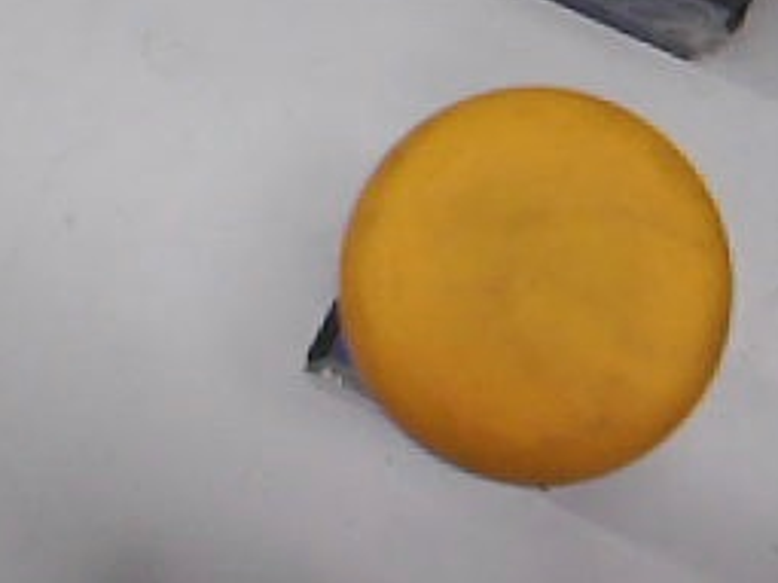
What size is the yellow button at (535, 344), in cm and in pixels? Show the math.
True size ≈ 3.8 cm
Endpoints: (535, 90), (535, 483)
Size in the image = 483 - 90 = 393 px
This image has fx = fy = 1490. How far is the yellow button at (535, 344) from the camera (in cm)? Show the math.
Distance = focal length * true size / size in the image = 1490 * 3.8 / 393 = 14.4 cm
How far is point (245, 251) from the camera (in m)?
0.213
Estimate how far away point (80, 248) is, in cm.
21.1
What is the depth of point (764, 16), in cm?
22.6
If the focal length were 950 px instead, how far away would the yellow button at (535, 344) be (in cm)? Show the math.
Distance = focal length * true size / size in the image = 950 * 3.8 / 393 = 9.2 cm
